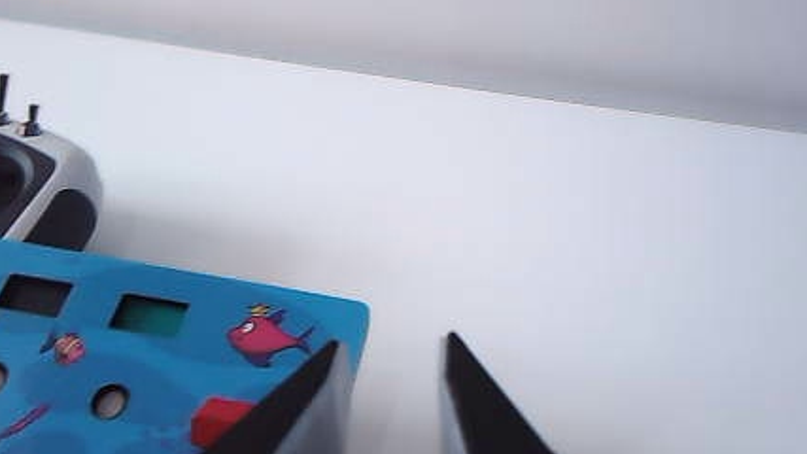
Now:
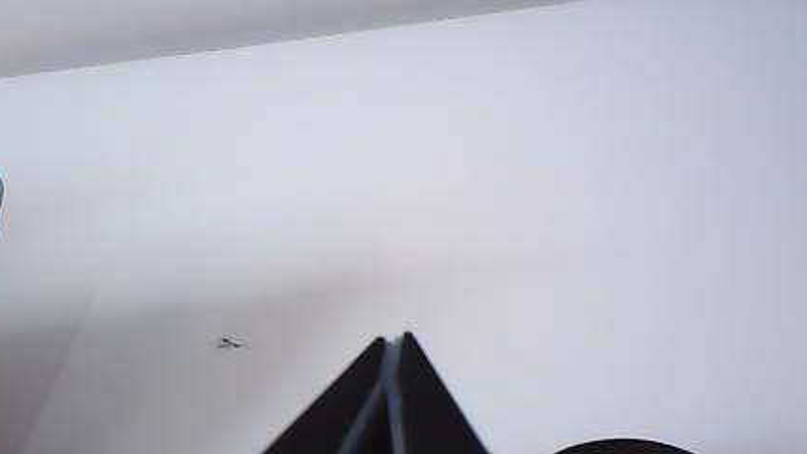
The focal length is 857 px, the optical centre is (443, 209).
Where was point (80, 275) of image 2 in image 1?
[386, 361]
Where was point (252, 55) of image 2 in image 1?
[545, 119]
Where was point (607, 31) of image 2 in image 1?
out of view
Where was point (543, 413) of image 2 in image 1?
out of view
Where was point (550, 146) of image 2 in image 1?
out of view
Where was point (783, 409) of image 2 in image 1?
out of view
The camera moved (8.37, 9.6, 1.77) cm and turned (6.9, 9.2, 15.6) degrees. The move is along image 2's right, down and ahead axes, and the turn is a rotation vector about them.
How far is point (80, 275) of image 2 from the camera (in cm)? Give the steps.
Same point in image 1: (386, 361)
Lens distortion: small
Without the rotation = (386, 361) rotated by (-6.9, -9.2, -15.6) degrees = (303, 503)
Shift in y = 503 - 275 = 228 px
Pixels from centre = 503 - 209 = 294 px
Depth = (focal length * move down - pixels from centre * move ahead) / shift = (857 * 9.6 - 294 * 1.77) / 228 = (8227.2 - 520.38) / 228 = 7706.82 / 228 = 33.8 cm
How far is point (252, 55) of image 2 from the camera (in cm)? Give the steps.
Same point in image 1: (545, 119)
Lens distortion: small
Without the rotation = (545, 119) rotated by (-6.9, -9.2, -15.6) degrees = (394, 216)
Shift in y = 216 - 55 = 161 px
Pixels from centre = 216 - 209 = 7 px
Depth = (focal length * move down - pixels from centre * move ahead) / shift = (857 * 9.6 - 7 * 1.77) / 161 = (8227.2 - 12.39) / 161 = 8214.81 / 161 = 51.0 cm
